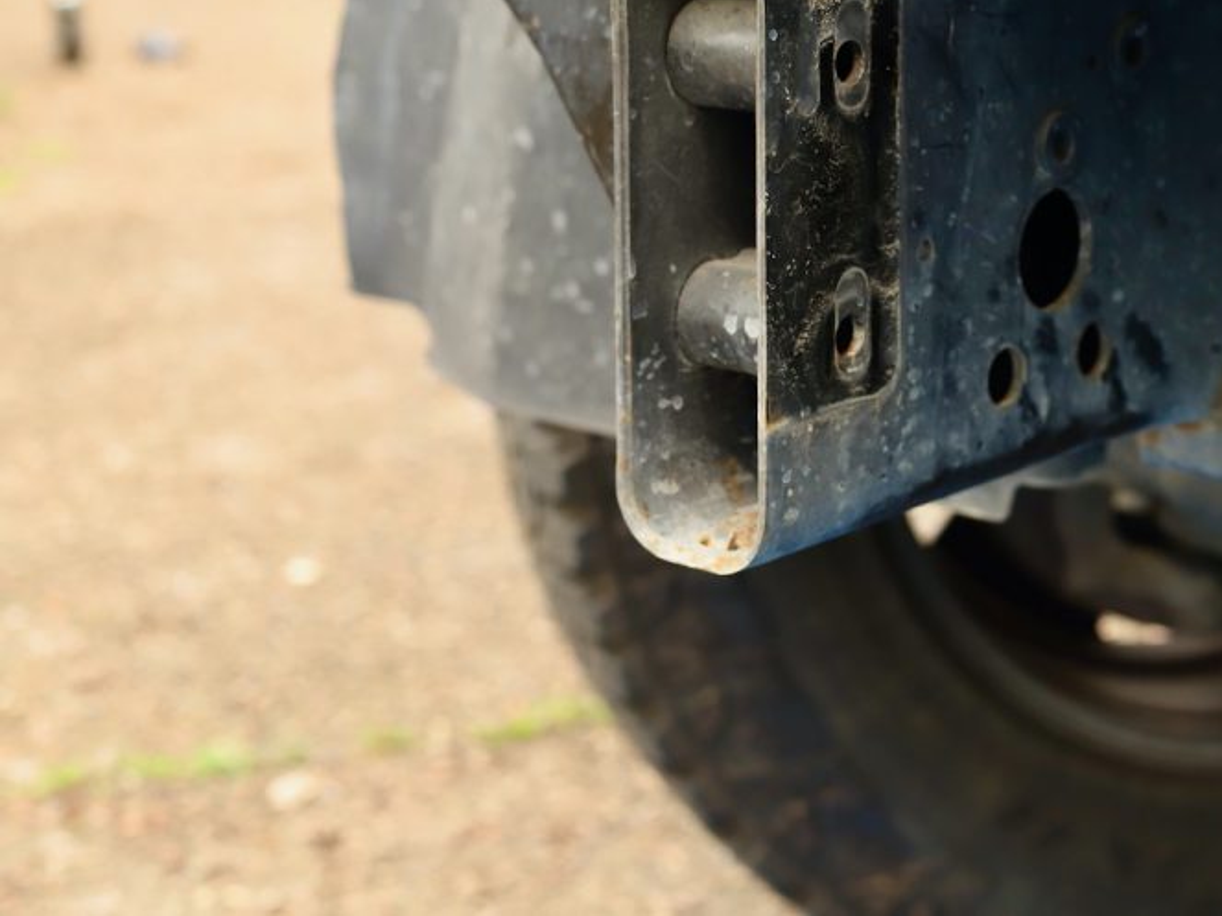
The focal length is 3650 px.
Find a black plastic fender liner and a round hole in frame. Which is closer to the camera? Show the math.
Black plastic fender liner: pixel (470, 96), depth: about 122.1 cm
Round hole in frame: pixel (1051, 251), depth: about 104.6 cm
Depths: 104.6 < 122.1
Answer: round hole in frame
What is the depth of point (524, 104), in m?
1.193
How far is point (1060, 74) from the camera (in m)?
1.024
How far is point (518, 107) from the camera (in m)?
1.195
